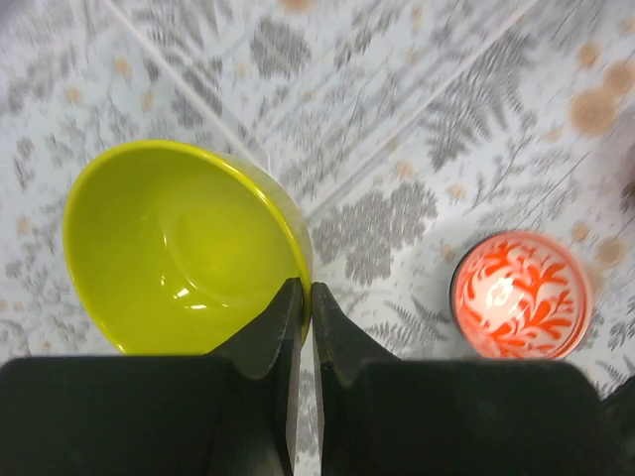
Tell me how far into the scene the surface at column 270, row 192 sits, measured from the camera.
14.2 cm.
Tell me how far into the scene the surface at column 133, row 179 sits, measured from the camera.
15.5 cm.
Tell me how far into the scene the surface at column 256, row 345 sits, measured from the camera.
8.4 cm.
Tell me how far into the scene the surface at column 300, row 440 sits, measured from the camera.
41.6 cm.
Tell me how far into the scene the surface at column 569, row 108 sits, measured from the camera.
38.2 cm.
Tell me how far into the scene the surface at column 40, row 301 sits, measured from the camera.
41.2 cm.
